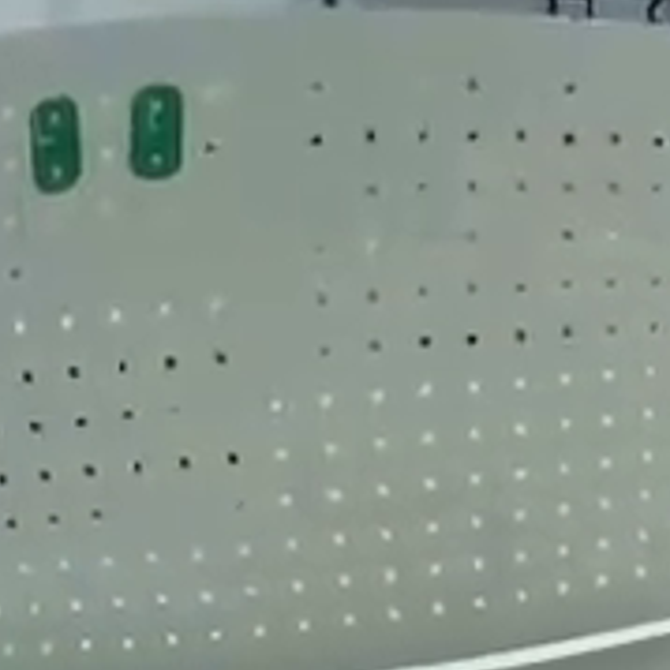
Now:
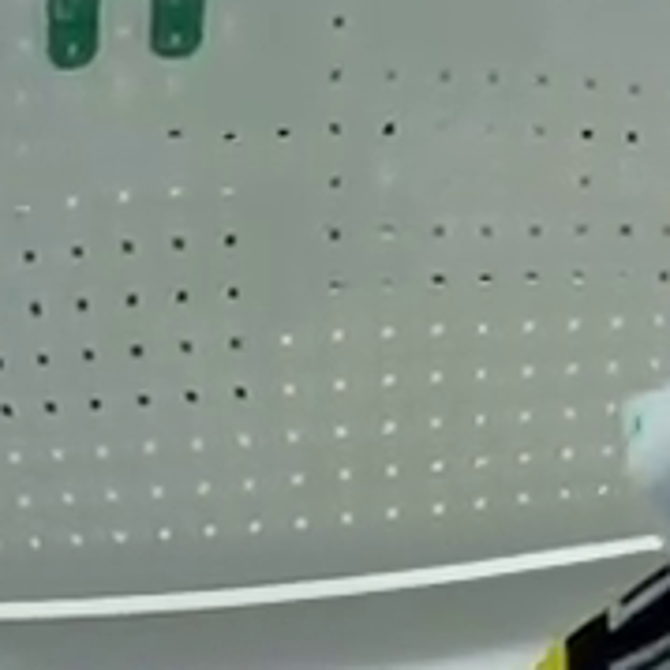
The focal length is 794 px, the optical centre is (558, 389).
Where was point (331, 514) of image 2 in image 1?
[334, 617]
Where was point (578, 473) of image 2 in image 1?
[575, 568]
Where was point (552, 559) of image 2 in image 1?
[554, 652]
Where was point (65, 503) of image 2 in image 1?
[74, 610]
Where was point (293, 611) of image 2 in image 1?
out of view
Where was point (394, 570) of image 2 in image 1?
[400, 669]
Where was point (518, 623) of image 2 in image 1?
out of view
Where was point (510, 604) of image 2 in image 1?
out of view
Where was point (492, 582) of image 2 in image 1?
out of view
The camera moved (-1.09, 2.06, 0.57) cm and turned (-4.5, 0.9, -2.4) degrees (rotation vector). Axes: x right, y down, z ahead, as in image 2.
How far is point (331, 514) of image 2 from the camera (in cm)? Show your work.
Same point in image 1: (334, 617)
Lens distortion: too large to triangulate
Depth ≈ 41.9 cm
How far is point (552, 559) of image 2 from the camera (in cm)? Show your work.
Same point in image 1: (554, 652)
Lens distortion: too large to triangulate
Depth ≈ 48.0 cm
